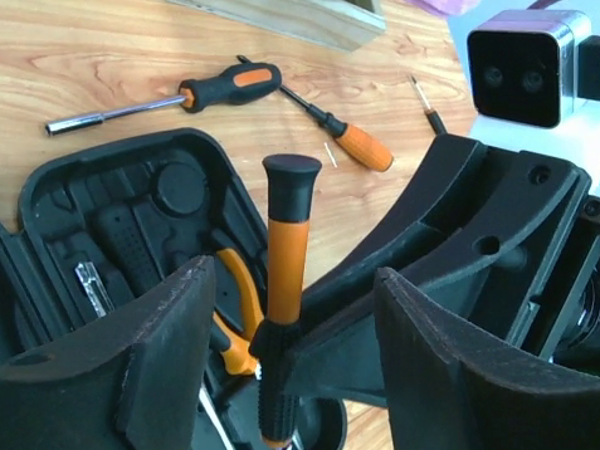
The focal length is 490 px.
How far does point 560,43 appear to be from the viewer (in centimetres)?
17.7

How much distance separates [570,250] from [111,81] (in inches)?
11.46

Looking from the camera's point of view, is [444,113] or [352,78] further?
[444,113]

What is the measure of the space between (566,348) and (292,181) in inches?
6.76

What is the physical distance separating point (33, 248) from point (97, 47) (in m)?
0.157

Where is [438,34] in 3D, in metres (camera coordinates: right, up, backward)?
(0.205, 0.283, -0.720)

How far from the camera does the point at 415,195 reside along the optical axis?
0.631ft

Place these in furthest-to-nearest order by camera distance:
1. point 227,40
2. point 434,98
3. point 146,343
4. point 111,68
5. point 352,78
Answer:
1. point 434,98
2. point 352,78
3. point 227,40
4. point 111,68
5. point 146,343

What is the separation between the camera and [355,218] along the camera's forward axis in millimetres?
475

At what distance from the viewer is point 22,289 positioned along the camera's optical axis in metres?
0.238

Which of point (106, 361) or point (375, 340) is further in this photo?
point (375, 340)

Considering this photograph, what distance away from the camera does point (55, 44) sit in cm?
30.7

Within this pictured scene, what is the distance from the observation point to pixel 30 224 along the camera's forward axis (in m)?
0.243

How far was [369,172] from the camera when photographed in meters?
0.510

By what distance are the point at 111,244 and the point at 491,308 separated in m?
0.208

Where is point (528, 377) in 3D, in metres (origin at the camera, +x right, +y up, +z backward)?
(0.031, -0.021, -0.067)

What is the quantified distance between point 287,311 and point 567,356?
0.540ft

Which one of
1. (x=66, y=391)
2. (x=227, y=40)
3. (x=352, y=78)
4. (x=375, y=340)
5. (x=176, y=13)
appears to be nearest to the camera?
(x=66, y=391)

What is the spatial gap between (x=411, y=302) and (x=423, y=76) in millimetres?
600

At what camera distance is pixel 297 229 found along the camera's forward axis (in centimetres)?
13.4

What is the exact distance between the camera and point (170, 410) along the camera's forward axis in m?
0.099

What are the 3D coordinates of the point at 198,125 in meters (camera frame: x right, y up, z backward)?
(-0.077, 0.076, -0.370)

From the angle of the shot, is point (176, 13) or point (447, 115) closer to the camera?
point (176, 13)
